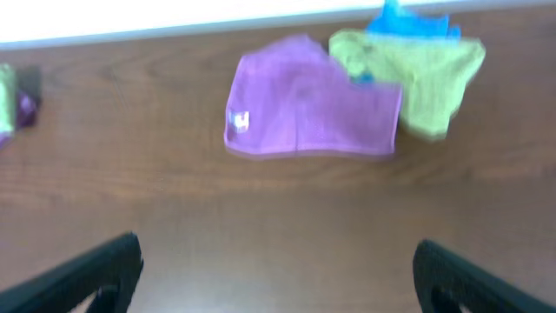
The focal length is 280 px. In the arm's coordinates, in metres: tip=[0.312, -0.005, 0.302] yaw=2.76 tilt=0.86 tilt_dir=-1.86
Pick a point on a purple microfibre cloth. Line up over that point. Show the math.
Purple microfibre cloth: at (300, 112)
Where the gripper would land: (298, 276)
Gap right in the image ~ 0.008 m
Gap up in the image ~ 0.249 m
Image right, in the arm's axes = (cos(yaw), sin(yaw)) = (cos(2.76), sin(2.76)) = (-0.928, 0.372)
Image up, in the arm's axes = (-sin(yaw), cos(yaw)) = (-0.372, -0.928)
Move = gap right * image right + gap up * image up = 0.008 * (-0.928, 0.372) + 0.249 * (-0.372, -0.928) = (-0.100, -0.228) m
Target = tip + move = (0.312, -0.005) + (-0.100, -0.228) = (0.212, -0.233) m
Distance to move = sqrt((-0.100)**2 + (-0.228)**2) = 0.249 m
Lined up before moving (within 0.02 m)? 0.249 >= 0.02, so no
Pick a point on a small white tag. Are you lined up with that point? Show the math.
Small white tag: at (238, 117)
Where the gripper would land: (298, 276)
Gap right in the image ~ -0.095 m
Gap up in the image ~ 0.244 m
Image right, in the arm's axes = (cos(yaw), sin(yaw)) = (cos(2.76), sin(2.76)) = (-0.928, 0.372)
Image up, in the arm's axes = (-sin(yaw), cos(yaw)) = (-0.372, -0.928)
Move = gap right * image right + gap up * image up = -0.095 * (-0.928, 0.372) + 0.244 * (-0.372, -0.928) = (-0.003, -0.262) m
Target = tip + move = (0.312, -0.005) + (-0.003, -0.262) = (0.309, -0.267) m
Distance to move = sqrt((-0.003)**2 + (-0.262)**2) = 0.262 m
Lined up (within 0.02 m)? 0.262 >= 0.02, so no
